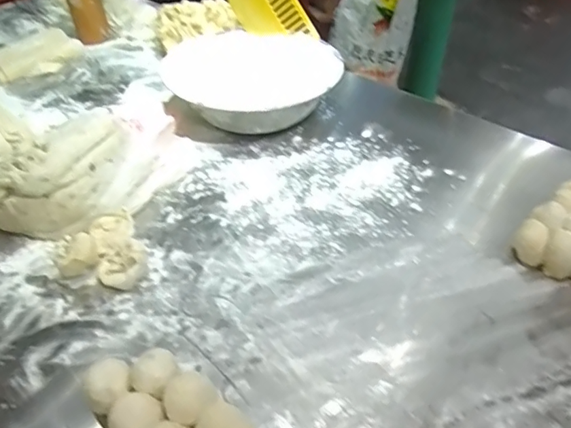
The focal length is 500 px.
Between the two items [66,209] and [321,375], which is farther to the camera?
[66,209]

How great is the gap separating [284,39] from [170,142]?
27.5cm

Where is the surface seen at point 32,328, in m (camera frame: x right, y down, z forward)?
(-0.266, 0.120, 0.524)

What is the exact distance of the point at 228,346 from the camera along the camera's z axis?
0.501 m

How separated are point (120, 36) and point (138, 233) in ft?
2.077

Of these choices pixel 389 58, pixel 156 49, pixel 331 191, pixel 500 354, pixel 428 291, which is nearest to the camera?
pixel 500 354

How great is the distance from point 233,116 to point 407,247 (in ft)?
1.067

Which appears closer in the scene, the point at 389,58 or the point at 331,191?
the point at 331,191

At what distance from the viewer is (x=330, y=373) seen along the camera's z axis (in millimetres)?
479

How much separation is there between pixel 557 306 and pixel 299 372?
29.1 cm

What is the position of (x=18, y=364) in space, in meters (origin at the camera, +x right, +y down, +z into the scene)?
(-0.263, 0.148, 0.491)

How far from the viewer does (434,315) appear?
20.77 inches

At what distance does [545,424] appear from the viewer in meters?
0.444

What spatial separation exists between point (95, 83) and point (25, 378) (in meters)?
0.612

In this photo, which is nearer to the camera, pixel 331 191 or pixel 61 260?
pixel 61 260

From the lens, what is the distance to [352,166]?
2.386ft

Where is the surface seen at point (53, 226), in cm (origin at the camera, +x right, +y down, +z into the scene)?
(-28.9, 1.6, 62.1)

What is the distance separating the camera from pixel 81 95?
2.952 ft

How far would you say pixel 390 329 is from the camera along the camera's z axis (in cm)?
51.4

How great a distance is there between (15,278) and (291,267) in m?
0.319

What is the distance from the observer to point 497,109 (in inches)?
89.86

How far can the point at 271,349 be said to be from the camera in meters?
0.501

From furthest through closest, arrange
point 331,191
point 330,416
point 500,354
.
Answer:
point 331,191 → point 500,354 → point 330,416
